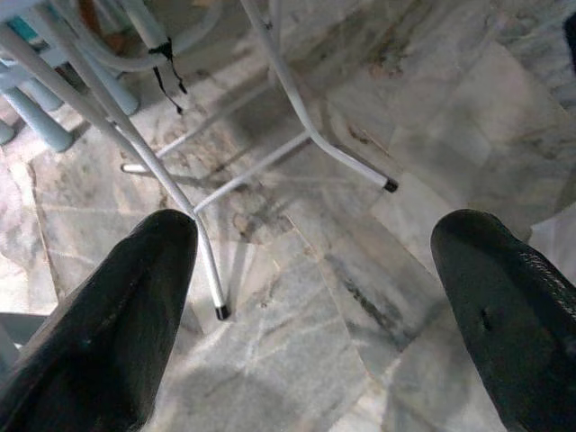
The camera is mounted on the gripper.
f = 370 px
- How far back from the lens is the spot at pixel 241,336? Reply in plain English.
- In camera coordinates, the spot at pixel 241,336 has a depth of 80 centimeters.
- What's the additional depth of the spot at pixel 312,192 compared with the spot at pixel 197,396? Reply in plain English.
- The spot at pixel 312,192 is more remote from the camera than the spot at pixel 197,396 by 18 centimeters.
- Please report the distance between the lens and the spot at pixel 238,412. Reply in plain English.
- In this image, the depth of the spot at pixel 238,412 is roughly 73 centimeters.
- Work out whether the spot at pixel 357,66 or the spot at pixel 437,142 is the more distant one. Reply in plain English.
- Between the spot at pixel 357,66 and the spot at pixel 437,142, the object deeper in the scene is the spot at pixel 357,66.
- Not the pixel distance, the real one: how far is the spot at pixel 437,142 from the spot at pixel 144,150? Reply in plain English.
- distance from the spot at pixel 437,142 to the spot at pixel 144,150 is roughly 70 centimeters
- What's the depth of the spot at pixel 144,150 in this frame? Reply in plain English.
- Measured from the camera, the spot at pixel 144,150 is 70 centimeters away.
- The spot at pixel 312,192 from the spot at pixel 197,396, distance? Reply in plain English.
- Measured point to point, the spot at pixel 312,192 and the spot at pixel 197,396 are 53 centimeters apart.
